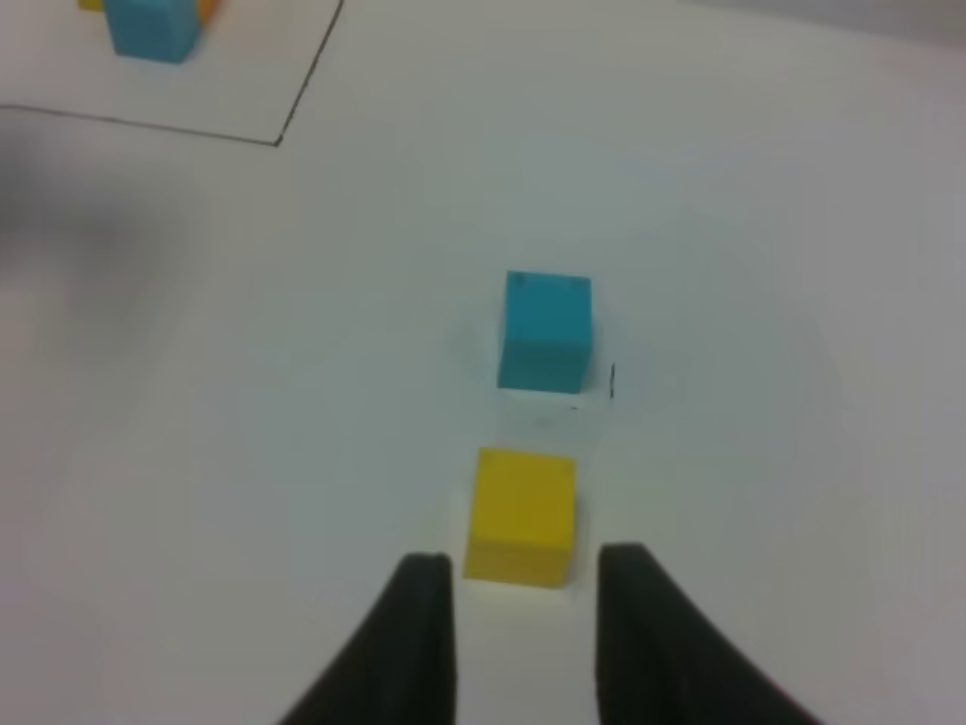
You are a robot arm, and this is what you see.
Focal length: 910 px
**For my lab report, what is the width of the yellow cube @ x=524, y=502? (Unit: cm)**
I'd say 4.0 centimeters.

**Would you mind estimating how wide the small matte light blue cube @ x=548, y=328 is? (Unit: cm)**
Just about 4.0 centimeters.

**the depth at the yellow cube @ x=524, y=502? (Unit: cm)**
Somewhere near 35.8 centimeters.

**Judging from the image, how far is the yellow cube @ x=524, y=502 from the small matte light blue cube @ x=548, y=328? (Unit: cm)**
Just about 8.9 centimeters.

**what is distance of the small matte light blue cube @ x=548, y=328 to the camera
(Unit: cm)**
Roughly 41.0 centimeters from the viewpoint.

